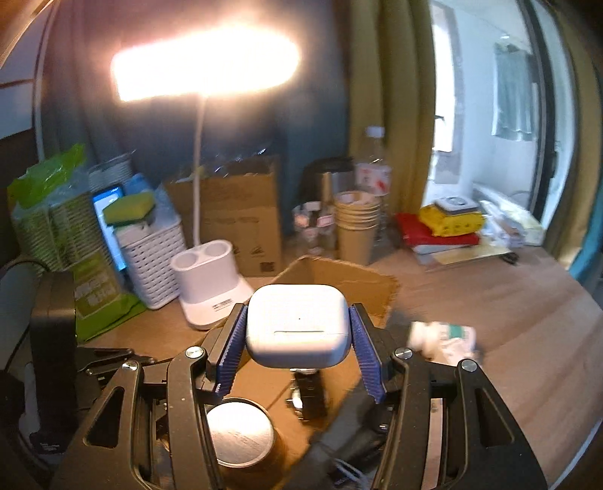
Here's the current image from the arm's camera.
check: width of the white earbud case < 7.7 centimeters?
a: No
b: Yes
b
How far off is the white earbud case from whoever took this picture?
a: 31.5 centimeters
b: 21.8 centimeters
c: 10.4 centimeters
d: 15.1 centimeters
c
